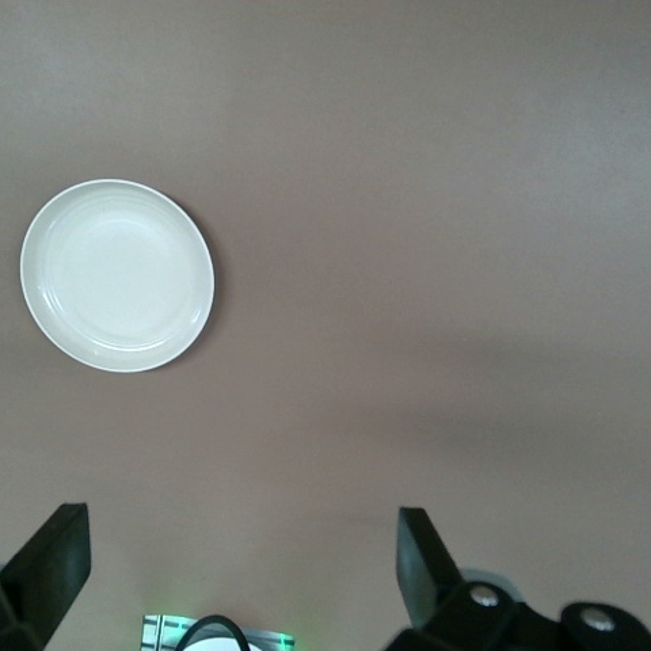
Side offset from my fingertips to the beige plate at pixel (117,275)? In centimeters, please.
Left by 16.0 cm
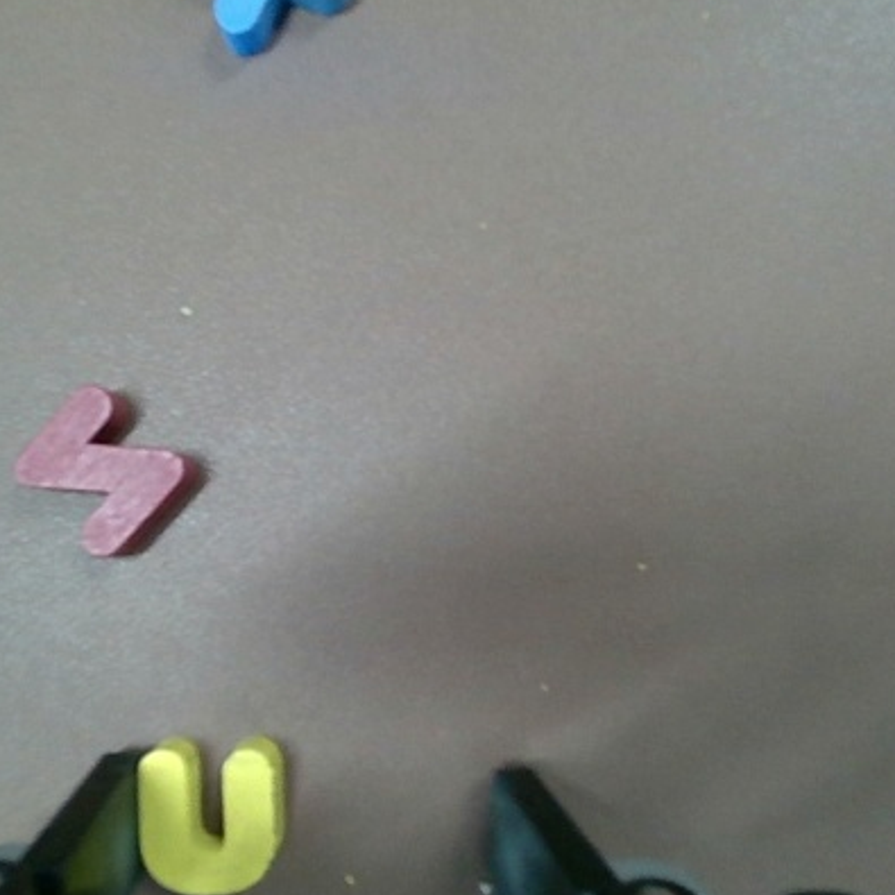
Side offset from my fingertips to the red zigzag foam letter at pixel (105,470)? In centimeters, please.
Left by 3.7 cm
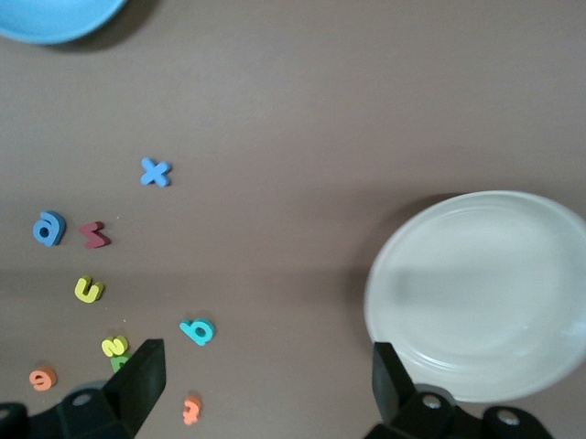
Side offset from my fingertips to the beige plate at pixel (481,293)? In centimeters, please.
Right by 18.3 cm
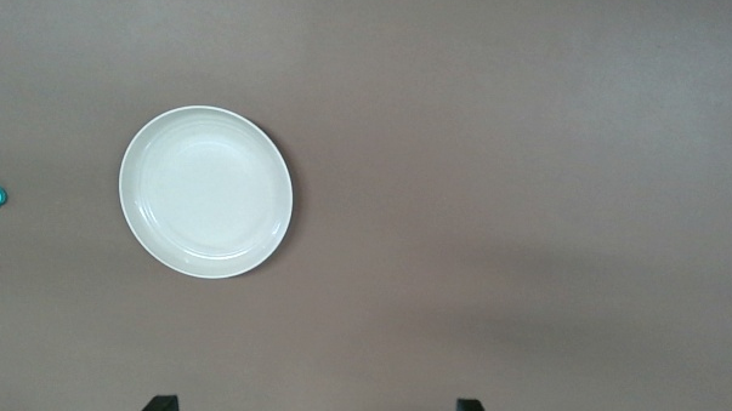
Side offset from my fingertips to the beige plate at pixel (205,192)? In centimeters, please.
Left by 15.8 cm
